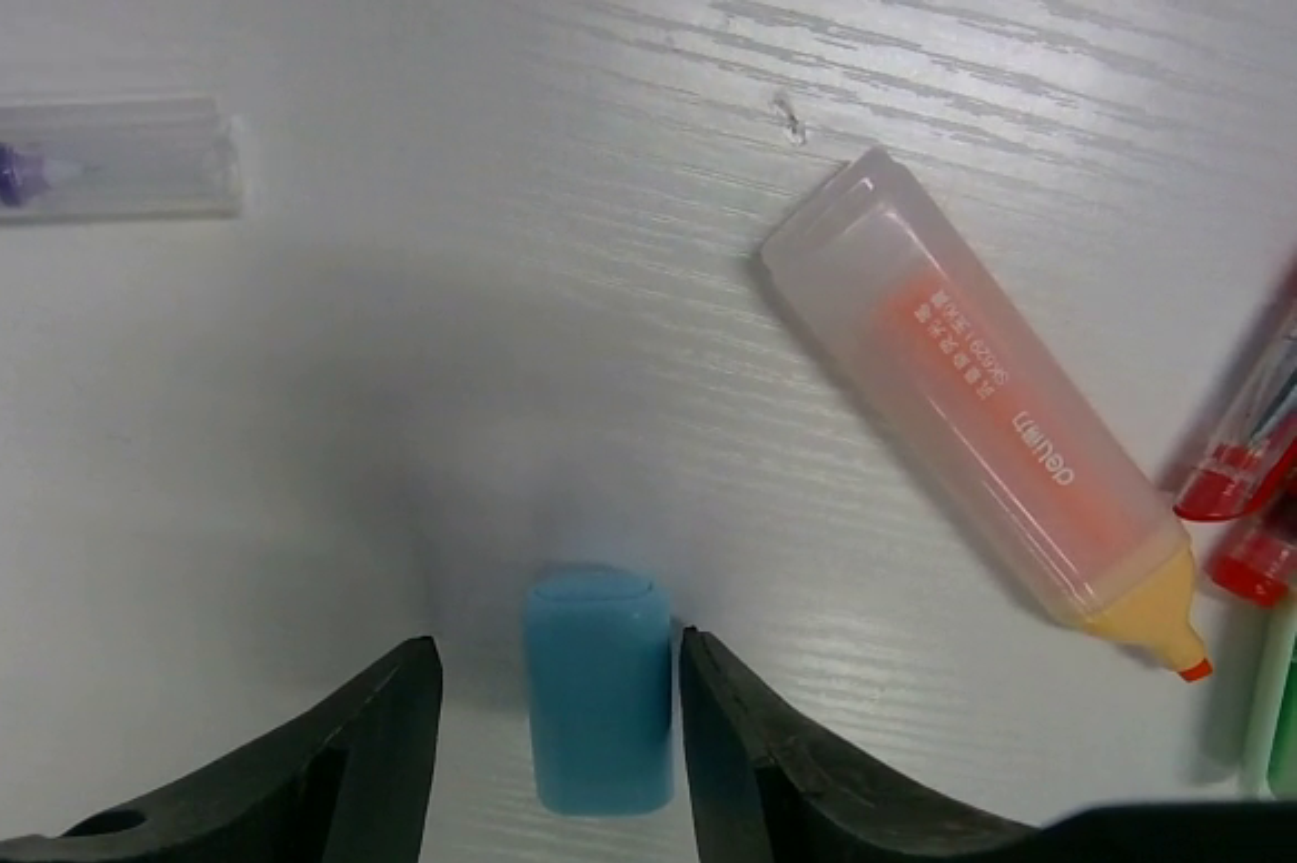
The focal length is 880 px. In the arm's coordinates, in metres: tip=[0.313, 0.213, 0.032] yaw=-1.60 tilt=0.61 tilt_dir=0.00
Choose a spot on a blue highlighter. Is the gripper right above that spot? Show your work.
Blue highlighter: pixel (597, 621)
Spot straight below the gripper: (558, 654)
Error right in the picture ≈ 0.007 m
Error up in the picture ≈ 0.009 m
Picture right, in the arm's axes = (cos(yaw), sin(yaw)) = (cos(-1.60), sin(-1.60)) = (-0.029, -1.000)
Picture up, in the arm's axes = (-sin(yaw), cos(yaw)) = (1.000, -0.029)
Move = error right · picture right + error up · picture up = 0.007 · (-0.029, -1.000) + 0.009 · (1.000, -0.029) = (0.009, -0.007) m
Goal = tip + move = (0.313, 0.213) + (0.009, -0.007) = (0.322, 0.206) m
Distance to move = √(0.009² + (-0.007)²) = 0.011 m
Lined up (within 0.02 m)? 0.011 < 0.02, so yes
